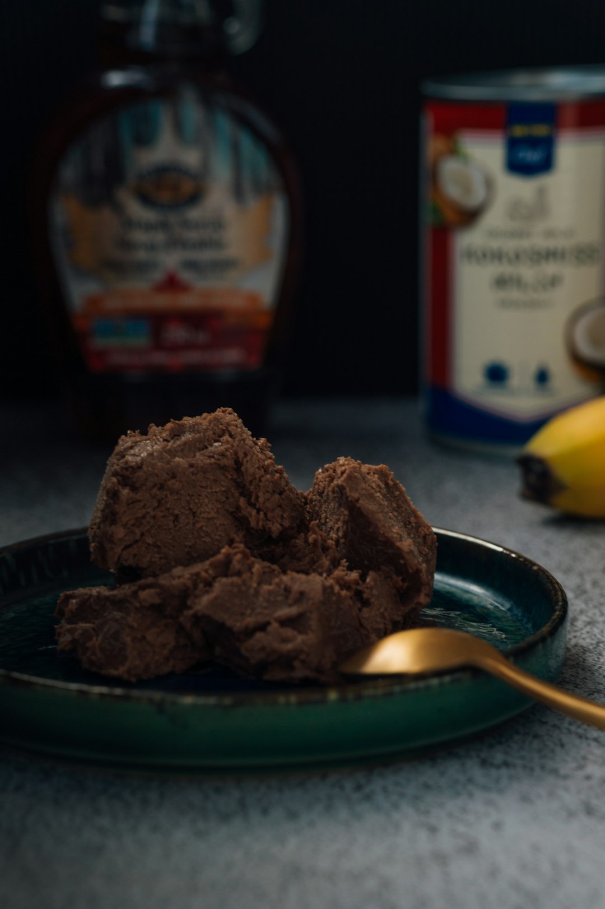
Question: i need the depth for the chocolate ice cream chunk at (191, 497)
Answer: Roughly 46.3 centimetres from the viewpoint.

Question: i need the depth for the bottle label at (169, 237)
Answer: Roughly 64.9 centimetres from the viewpoint.

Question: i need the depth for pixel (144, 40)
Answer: Roughly 64.1 centimetres from the viewpoint.

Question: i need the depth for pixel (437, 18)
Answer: Roughly 71.0 centimetres from the viewpoint.

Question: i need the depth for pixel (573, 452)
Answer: Roughly 58.5 centimetres from the viewpoint.

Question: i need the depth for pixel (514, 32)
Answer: Roughly 70.9 centimetres from the viewpoint.

